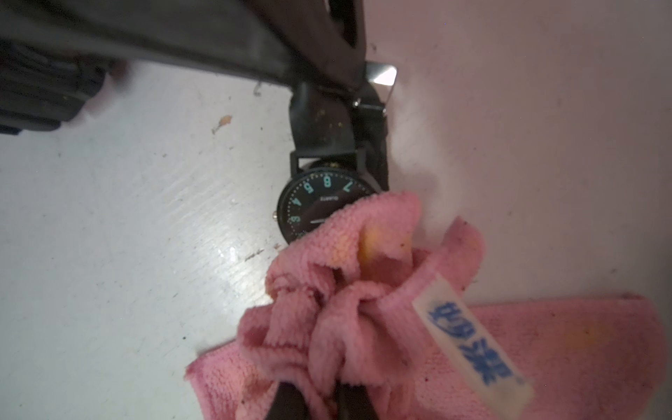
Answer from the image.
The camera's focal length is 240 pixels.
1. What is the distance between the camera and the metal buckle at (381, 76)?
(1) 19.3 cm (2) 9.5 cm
2
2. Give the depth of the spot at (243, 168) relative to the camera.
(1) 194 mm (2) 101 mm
2
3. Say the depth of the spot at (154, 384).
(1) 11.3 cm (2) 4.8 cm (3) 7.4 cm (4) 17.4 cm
1
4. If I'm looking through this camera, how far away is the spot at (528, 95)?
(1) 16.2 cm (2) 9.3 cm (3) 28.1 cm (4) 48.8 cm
2
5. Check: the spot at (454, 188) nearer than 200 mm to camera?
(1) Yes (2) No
1
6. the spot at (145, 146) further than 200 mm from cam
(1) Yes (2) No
2
